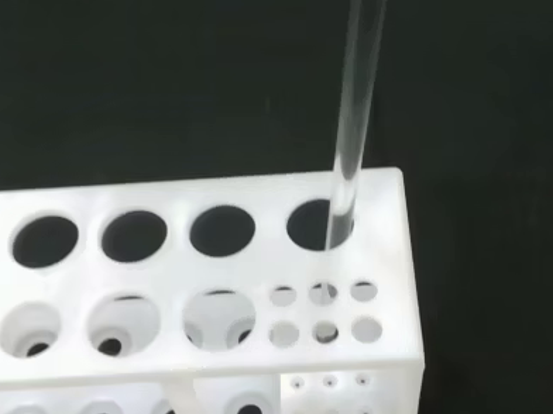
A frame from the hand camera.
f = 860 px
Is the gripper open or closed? No gripper fingers are visible in the photo, so its state cannot be determined.
Farther one, the rod at (360, 72) or the spot at (301, 57)? Use a full sentence. Of the rod at (360, 72) and the spot at (301, 57), the more distant from the viewpoint is the spot at (301, 57).
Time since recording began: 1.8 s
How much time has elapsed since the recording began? The elapsed time since the recording began is 1.8 s.
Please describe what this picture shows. A clear, slender rod or tube stands over a large hole at the corner of a white rack with round holes of various sizes, against a dark background.
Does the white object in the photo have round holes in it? Yes, it does.
Please report the distance between the lens and the rack at (138, 324). Roughly is fine. Use a full sentence. The estimated depth of the rack at (138, 324) from the camera is 35cm.
Quick one: depth of the spot at (27, 379)? Roughly is fine. Use a full sentence. The image puts the spot at (27, 379) at a depth of 25cm.
